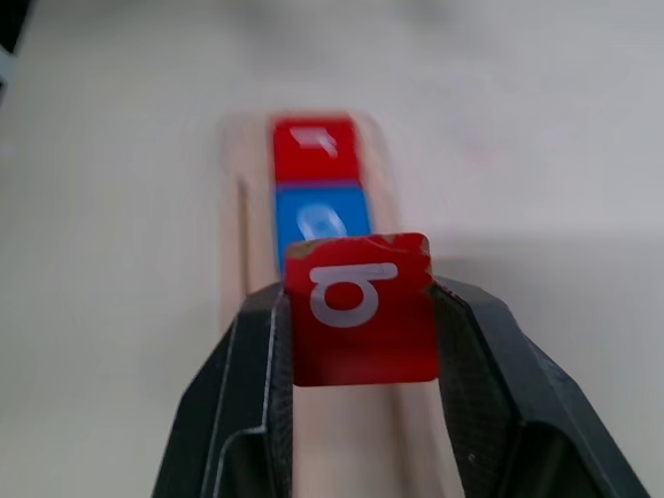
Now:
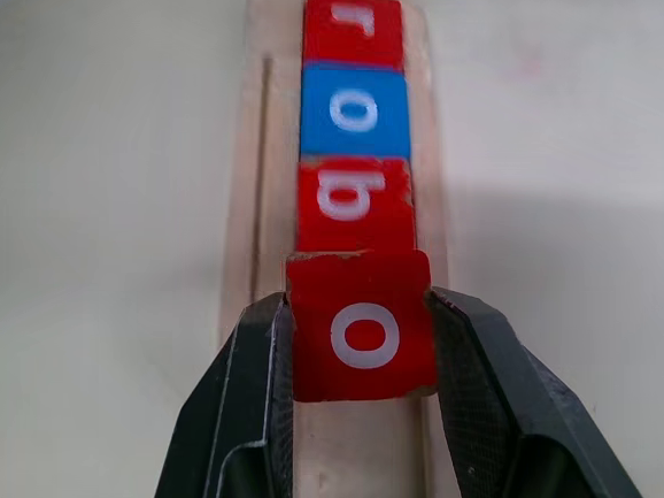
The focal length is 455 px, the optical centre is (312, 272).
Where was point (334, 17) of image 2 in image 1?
[297, 141]
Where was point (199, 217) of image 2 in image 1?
[193, 326]
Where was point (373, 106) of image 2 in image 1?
[336, 212]
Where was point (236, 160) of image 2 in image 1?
[221, 272]
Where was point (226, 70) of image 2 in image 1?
[207, 193]
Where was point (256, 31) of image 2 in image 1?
[230, 158]
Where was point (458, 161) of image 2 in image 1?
hidden
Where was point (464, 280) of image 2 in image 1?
hidden
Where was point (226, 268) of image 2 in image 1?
hidden
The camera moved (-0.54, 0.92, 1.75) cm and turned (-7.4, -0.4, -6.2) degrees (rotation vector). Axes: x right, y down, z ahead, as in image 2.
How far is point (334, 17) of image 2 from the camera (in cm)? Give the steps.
Same point in image 1: (297, 141)
Lens distortion: small
Without the rotation = (297, 141) rotated by (7.4, 0.4, 6.2) degrees = (318, 74)
Disparity in y = 74 - 17 = 57 px
Pixels from centre = 74 - 272 = -198 px
Depth = (focal length * move down - pixels from centre * move ahead) / disparity = (455 * 0.92 - (-198) * 1.75) / 57 = (418.6 - (-346.5)) / 57 = 765.1 / 57 = 13.4 cm
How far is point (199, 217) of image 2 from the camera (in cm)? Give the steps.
Same point in image 1: (193, 326)
Lens distortion: small
Without the rotation = (193, 326) rotated by (7.4, 0.4, 6.2) degrees = (195, 254)
Disparity in y = 254 - 217 = 37 px
Pixels from centre = 254 - 272 = -18 px
Depth = (focal length * move down - pixels from centre * move ahead) / disparity = (455 * 0.92 - (-18) * 1.75) / 37 = (418.6 - (-31.5)) / 37 = 450.1 / 37 = 12.2 cm
